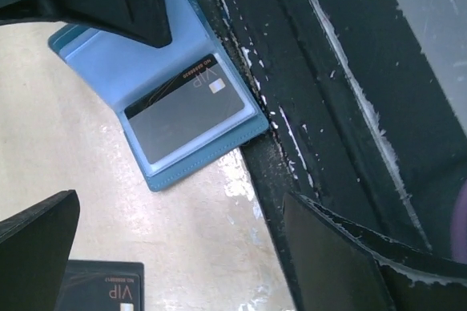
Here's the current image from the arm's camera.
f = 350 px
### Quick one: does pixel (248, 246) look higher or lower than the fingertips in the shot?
lower

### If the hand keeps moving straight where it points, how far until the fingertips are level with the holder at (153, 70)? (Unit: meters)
0.142

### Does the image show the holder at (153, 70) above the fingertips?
yes

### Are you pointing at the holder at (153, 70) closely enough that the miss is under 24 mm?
no

